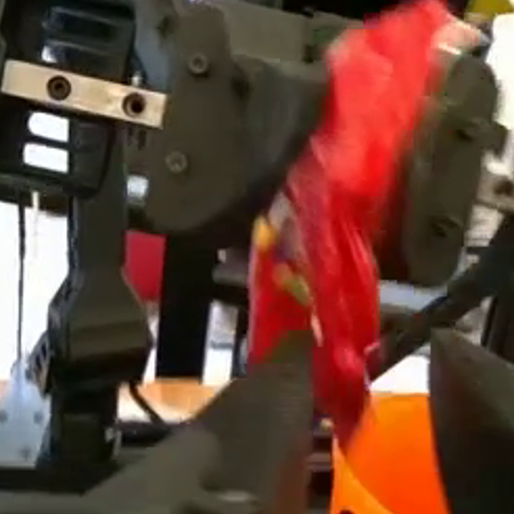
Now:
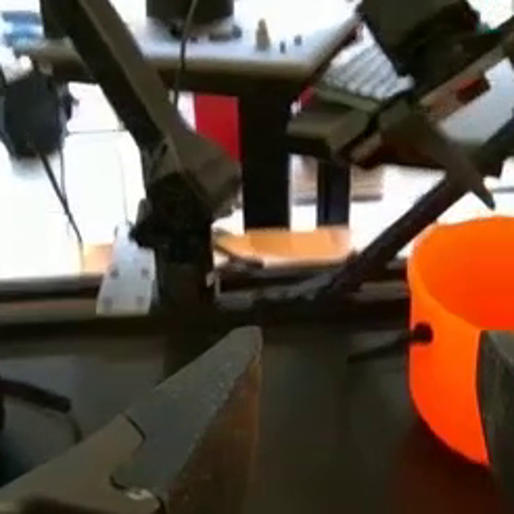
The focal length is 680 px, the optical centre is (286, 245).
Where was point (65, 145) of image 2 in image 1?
out of view
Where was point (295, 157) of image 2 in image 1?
[216, 304]
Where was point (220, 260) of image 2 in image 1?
[124, 410]
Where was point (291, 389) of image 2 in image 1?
out of view
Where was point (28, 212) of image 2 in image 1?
out of view
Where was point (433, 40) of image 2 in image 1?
moved
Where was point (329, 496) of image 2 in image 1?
out of view
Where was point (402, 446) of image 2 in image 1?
out of view
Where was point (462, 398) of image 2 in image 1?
out of view
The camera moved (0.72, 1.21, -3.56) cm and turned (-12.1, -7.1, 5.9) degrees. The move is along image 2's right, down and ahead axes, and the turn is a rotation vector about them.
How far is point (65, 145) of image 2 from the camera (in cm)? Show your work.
Match in image 1: out of view, so can't triangulate
Estimated depth: about 308.7 cm
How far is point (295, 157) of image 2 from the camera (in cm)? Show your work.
Match in image 1: (216, 304)
Lens distortion: small
With the camera's turn undone = (216, 304) rotated by (12.1, 7.1, -5.9) degrees = (300, 162)
Shift in x = 300 - 295 = 5 px, too small to triangulate
Estimated depth: about 97.5 cm
